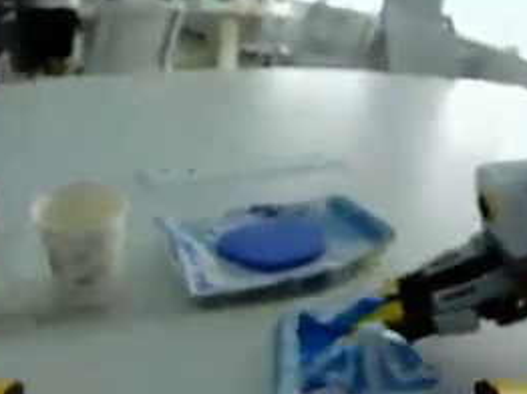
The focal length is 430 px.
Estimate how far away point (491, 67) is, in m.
2.17
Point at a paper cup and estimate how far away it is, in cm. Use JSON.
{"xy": [89, 276], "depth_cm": 28.7}
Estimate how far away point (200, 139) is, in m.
0.63
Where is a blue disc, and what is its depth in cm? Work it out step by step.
Location: (272, 246)
Edge pixels: (216, 245), (324, 245)
Span in the image = 324 - 216 = 108 px
Real span: about 10.0 cm
Depth = focal length * real span / span in the image = 430 * 10.0 / 108 = 39.8 cm
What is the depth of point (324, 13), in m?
2.65
